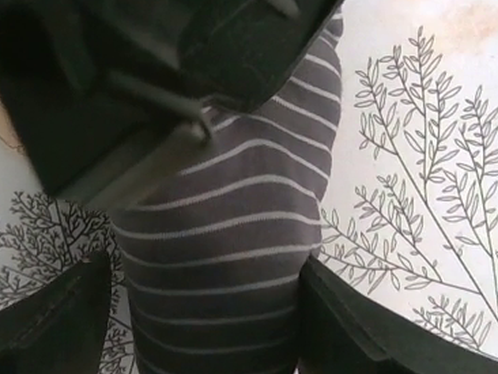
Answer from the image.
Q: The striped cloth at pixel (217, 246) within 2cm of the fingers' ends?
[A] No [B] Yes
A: A
